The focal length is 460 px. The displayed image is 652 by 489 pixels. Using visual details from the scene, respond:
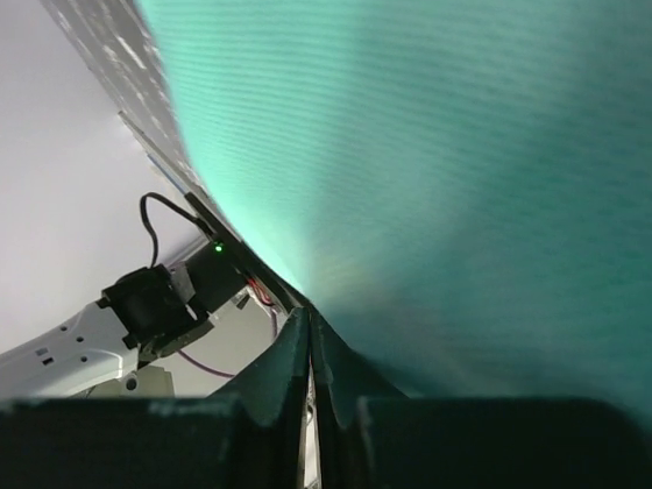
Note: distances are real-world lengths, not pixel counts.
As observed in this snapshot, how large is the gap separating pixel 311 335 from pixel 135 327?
357 millimetres

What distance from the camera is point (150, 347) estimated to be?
42.7 centimetres

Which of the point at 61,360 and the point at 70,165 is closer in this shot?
the point at 61,360

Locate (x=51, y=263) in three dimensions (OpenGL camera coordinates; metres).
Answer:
(-0.438, -0.031, -0.711)

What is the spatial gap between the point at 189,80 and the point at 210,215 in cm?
41.9

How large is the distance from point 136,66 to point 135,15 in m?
0.085

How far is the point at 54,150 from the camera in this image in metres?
0.618

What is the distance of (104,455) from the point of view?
0.031m

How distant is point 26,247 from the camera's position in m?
0.670

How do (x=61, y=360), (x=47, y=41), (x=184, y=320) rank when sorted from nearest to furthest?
(x=61, y=360) → (x=184, y=320) → (x=47, y=41)

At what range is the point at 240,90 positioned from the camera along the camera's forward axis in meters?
0.082

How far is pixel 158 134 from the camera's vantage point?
1.306ft

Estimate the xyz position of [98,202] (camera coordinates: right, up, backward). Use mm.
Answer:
(-357, 67, -704)

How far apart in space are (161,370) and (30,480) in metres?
1.256

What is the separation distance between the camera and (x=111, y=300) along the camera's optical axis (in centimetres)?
42.5

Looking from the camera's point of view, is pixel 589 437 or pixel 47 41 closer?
pixel 589 437

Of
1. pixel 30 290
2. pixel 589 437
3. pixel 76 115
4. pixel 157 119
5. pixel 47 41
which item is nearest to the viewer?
pixel 589 437

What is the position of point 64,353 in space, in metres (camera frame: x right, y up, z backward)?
(-0.227, -0.094, -0.384)

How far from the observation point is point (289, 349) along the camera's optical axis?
0.335 feet

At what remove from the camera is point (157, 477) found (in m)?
0.030

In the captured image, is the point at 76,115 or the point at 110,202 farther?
the point at 110,202

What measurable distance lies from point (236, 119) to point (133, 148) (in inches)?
26.58
